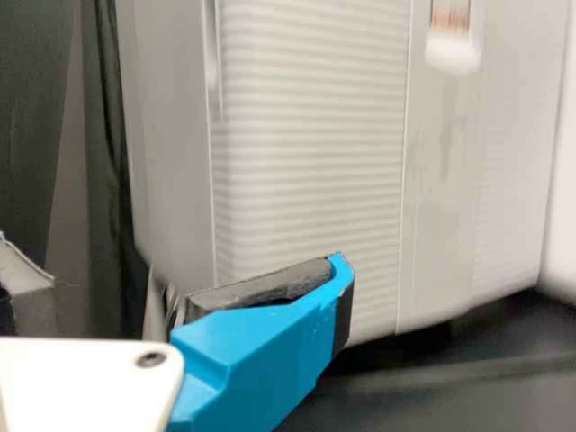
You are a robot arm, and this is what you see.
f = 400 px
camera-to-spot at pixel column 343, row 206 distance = 24.3 centimeters
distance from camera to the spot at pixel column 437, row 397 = 28.8 centimeters
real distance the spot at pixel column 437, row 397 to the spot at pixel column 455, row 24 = 25.0 centimeters
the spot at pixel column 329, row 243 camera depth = 24.3 centimeters
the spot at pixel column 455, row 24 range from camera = 25.3 centimeters
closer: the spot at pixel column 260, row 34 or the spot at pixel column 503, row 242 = The spot at pixel column 260, row 34
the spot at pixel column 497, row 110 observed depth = 28.7 centimeters
